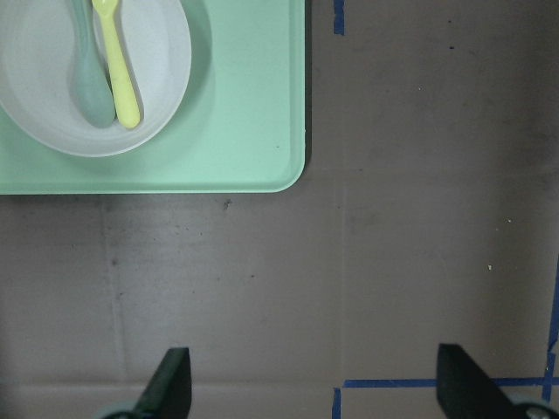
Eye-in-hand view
the plate at pixel [37, 35] left-right offset (cm):
left by 25
depth at the plate at pixel [37, 35] (cm):
39
the plate at pixel [37, 35] up/down offset (gripper frame) (cm):
up by 20
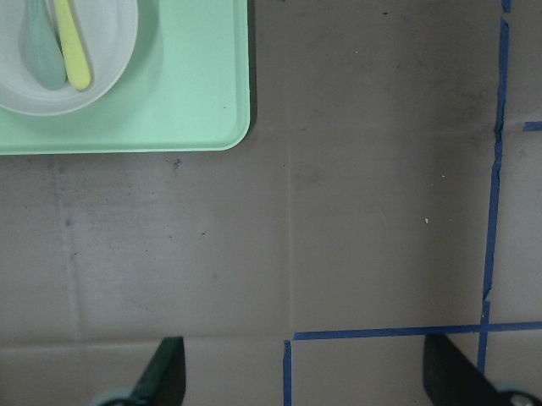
the plate at pixel [106, 21] left-right offset (cm):
left by 18
depth at the plate at pixel [106, 21] (cm):
40
the plate at pixel [106, 21] up/down offset (gripper frame) (cm):
up by 21
